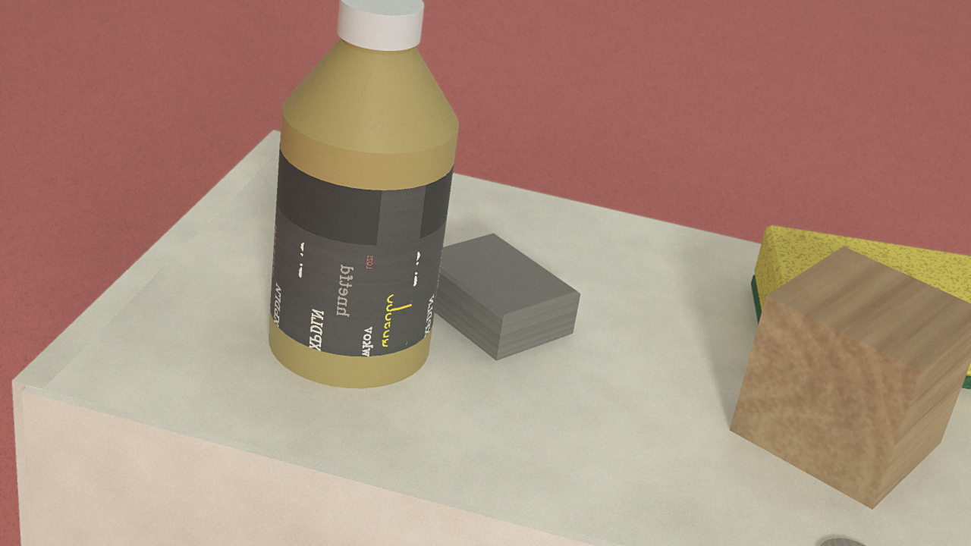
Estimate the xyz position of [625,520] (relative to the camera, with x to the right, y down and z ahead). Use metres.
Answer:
(0.049, 0.087, 0.471)

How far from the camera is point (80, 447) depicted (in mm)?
496

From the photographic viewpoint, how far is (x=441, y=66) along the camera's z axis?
2.113m

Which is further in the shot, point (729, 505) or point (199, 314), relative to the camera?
point (199, 314)

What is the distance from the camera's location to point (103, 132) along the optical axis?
175.3 centimetres

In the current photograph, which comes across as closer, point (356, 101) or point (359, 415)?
point (356, 101)

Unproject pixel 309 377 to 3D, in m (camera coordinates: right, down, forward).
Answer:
(-0.068, 0.040, 0.518)

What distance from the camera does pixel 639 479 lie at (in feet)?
1.615

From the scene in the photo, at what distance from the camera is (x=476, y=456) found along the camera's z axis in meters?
0.491

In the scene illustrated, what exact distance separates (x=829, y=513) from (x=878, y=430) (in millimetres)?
36

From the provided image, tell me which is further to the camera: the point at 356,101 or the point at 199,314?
the point at 199,314

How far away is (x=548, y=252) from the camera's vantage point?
2.079ft

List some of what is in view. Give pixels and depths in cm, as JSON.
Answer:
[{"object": "bottle", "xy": [362, 204], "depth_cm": 47.8}]

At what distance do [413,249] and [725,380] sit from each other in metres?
0.151

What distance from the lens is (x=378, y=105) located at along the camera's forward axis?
0.469 m

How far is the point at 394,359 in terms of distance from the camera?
51.8 cm

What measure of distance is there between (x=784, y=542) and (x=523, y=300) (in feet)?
0.475

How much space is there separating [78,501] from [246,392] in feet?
0.251
